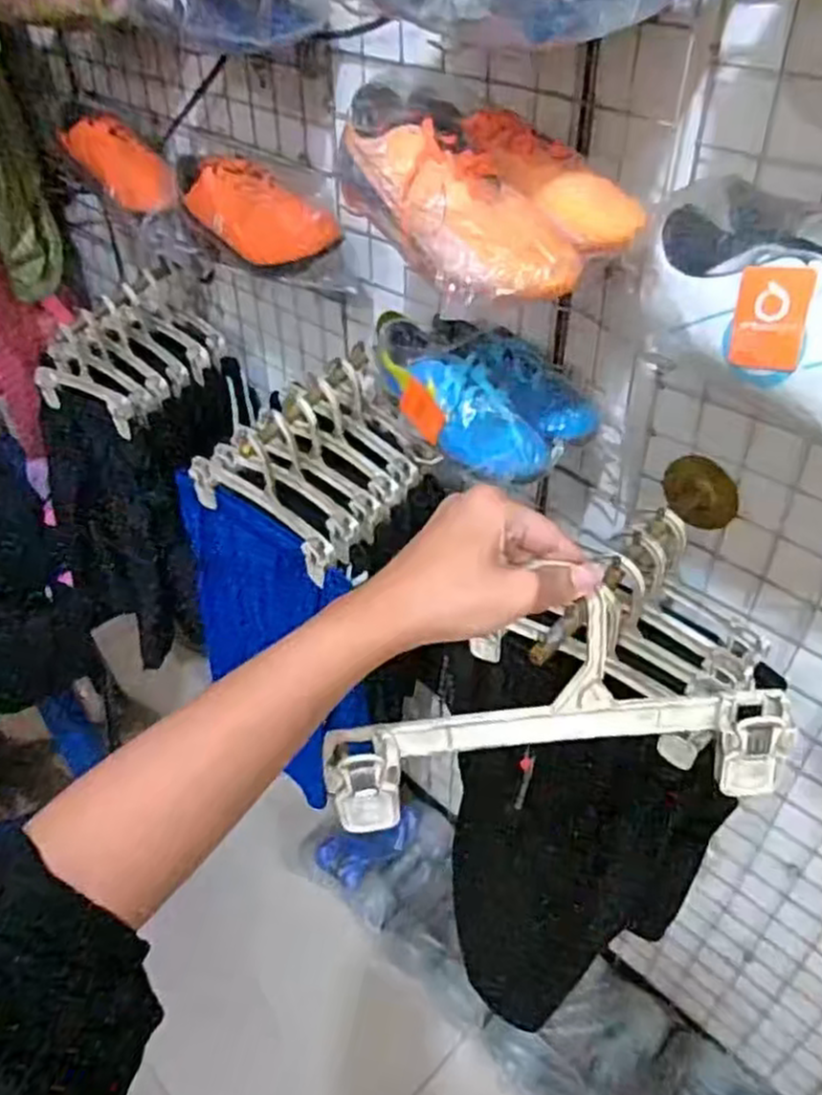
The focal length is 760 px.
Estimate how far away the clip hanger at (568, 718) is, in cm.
40.1
